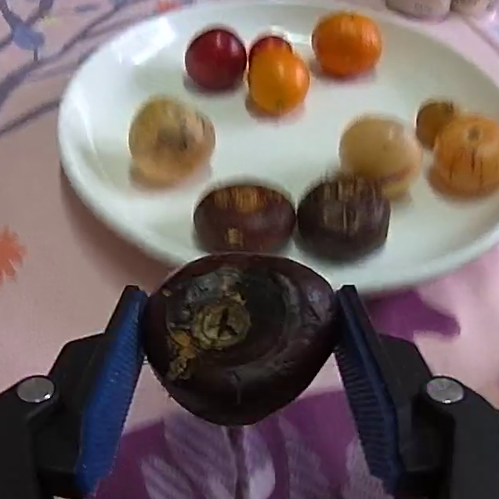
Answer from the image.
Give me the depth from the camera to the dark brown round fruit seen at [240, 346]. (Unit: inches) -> Approx. 4 in
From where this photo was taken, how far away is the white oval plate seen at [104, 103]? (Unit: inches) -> Approx. 10 in
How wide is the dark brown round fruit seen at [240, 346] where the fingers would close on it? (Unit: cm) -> Approx. 4 cm
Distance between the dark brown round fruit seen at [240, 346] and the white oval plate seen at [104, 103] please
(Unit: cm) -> Approx. 20 cm
